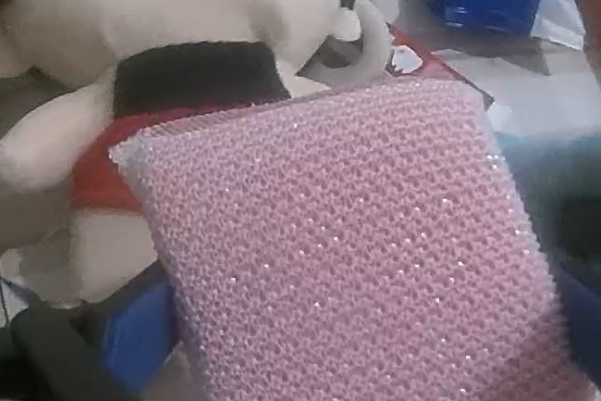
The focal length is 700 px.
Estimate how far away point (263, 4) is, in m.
0.256
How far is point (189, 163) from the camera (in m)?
0.141
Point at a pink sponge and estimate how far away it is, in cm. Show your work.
Pixel: (355, 272)
Endpoints: (188, 354), (531, 228)
Apparent size = sqrt((531 - 188)**2 + (354 - 228)**2) = 365 px
Physical size ~ 7.3 cm
Distance from the camera = focal length * physical size / apparent size = 700 * 7.3 / 365 = 14.0 cm
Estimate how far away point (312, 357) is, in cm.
12.7
